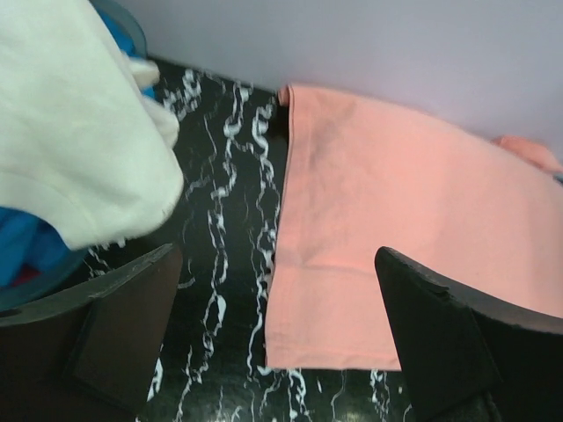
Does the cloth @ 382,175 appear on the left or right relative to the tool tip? Right for the cloth @ 382,175.
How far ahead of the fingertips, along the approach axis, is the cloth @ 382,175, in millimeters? The cloth @ 382,175: 283 mm.
